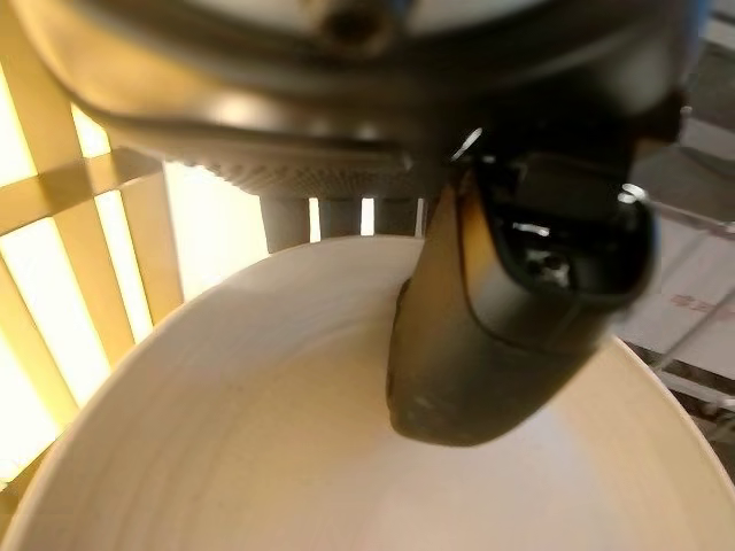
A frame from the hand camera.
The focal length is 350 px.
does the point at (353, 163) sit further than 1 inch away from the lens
yes
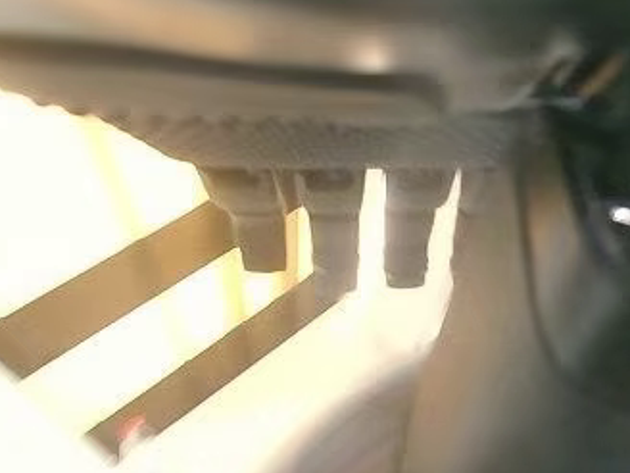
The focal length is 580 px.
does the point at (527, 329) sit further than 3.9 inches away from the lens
no
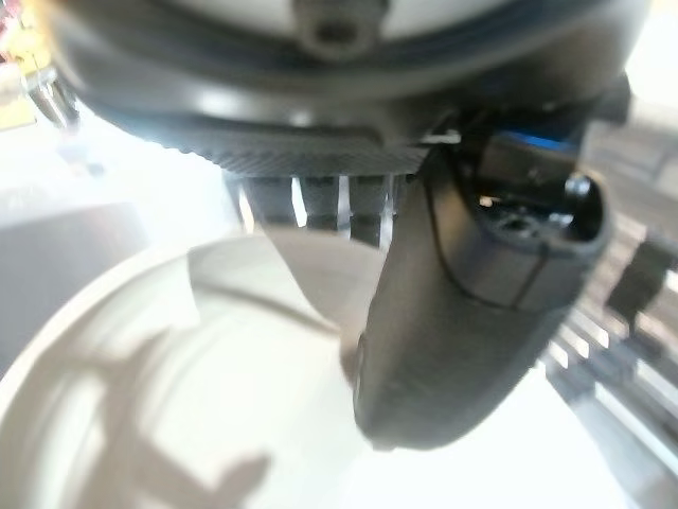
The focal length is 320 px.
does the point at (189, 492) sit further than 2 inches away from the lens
yes
